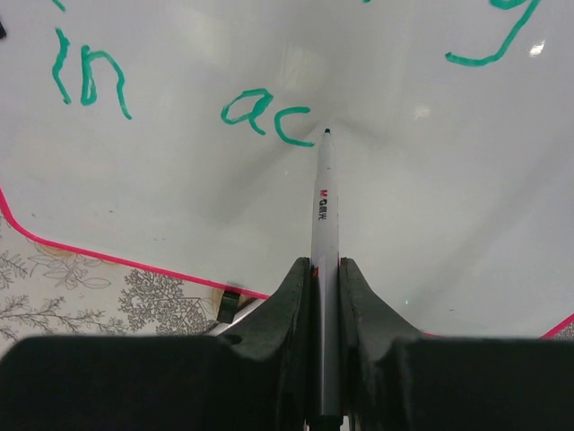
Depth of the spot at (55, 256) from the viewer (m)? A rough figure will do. ~0.32 meters
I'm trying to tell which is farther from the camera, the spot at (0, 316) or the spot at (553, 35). The spot at (0, 316)
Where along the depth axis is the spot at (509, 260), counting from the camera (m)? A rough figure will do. ~0.24 meters
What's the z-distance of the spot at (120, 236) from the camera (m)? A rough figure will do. ~0.29 meters
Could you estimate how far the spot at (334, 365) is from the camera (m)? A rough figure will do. ~0.09 meters
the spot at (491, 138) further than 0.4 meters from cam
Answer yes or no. No
